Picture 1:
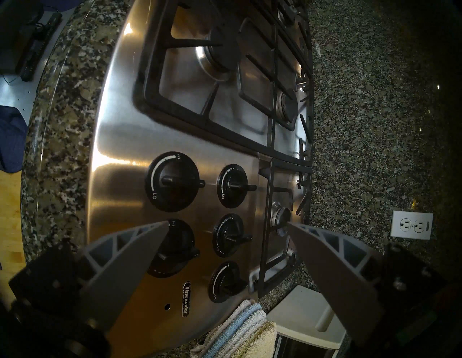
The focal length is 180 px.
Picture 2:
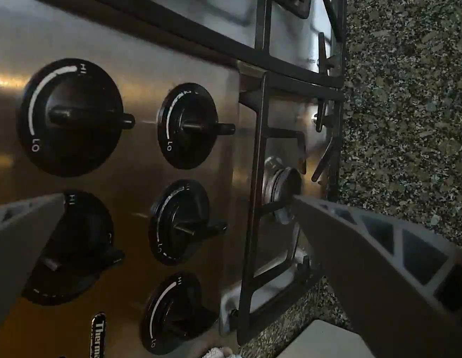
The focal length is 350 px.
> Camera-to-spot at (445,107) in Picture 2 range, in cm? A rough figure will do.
49 centimeters
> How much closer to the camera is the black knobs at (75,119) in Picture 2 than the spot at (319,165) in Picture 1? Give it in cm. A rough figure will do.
36 centimeters
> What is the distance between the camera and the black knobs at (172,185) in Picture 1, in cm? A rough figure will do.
19 centimeters
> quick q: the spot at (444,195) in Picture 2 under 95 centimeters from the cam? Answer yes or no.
yes
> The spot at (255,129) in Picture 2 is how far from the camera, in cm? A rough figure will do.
34 centimeters
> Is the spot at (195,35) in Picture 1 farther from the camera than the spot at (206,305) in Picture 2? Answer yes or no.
no
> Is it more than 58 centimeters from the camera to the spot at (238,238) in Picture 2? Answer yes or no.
no
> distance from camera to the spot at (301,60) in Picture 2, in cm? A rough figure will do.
41 centimeters
